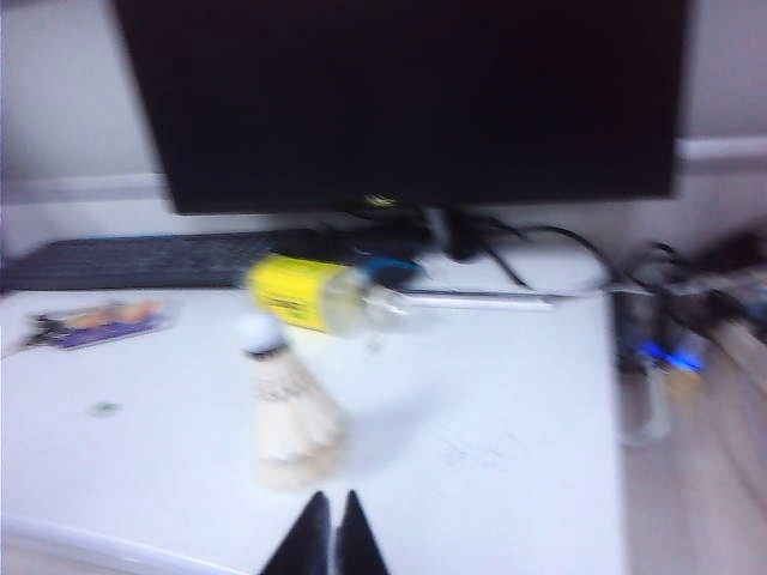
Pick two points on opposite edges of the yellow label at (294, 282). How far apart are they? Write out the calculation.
True size ≈ 6.1 cm
Opposite edges: (287, 321), (299, 258)
Apparent size = √((299 − 287)² + (321 − 258)²) = 64 px
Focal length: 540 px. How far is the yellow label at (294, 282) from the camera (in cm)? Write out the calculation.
Depth = focal length × true size ÷ apparent size = 540 × 6.1 ÷ 64 = 51.5 cm
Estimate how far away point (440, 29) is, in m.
0.47
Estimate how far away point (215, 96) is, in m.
0.56
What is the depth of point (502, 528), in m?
0.30
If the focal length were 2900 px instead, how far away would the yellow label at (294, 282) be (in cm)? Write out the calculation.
Depth = focal length × true size ÷ apparent size = 2900 × 6.1 ÷ 64 = 276.4 cm
